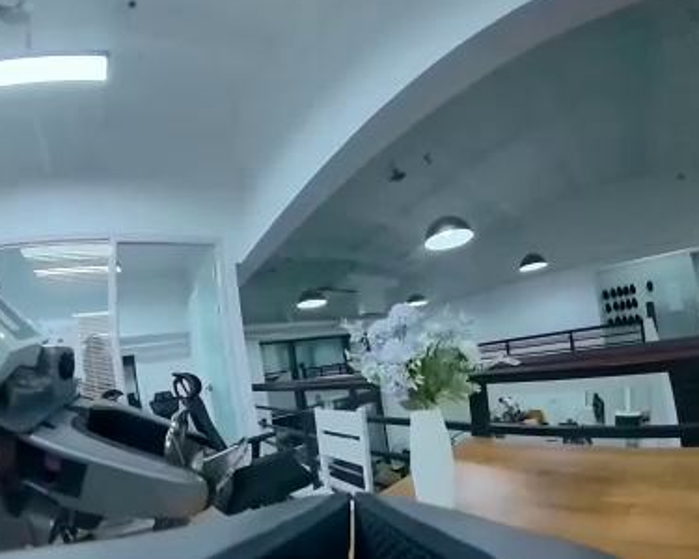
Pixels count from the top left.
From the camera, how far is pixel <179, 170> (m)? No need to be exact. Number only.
2.57
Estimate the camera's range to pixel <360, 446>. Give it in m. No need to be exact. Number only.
1.01
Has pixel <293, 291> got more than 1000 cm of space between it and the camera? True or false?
false
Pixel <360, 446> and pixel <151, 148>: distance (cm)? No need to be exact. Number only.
318
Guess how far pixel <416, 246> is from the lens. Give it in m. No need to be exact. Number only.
5.93
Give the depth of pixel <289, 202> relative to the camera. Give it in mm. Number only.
1896
